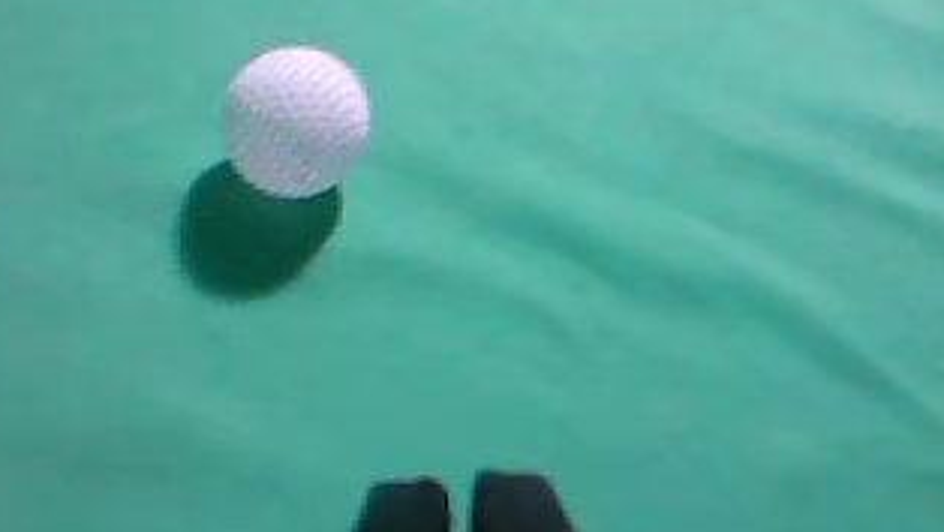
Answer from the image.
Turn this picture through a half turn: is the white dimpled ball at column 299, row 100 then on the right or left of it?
Right.
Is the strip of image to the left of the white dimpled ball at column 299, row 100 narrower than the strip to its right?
Yes.
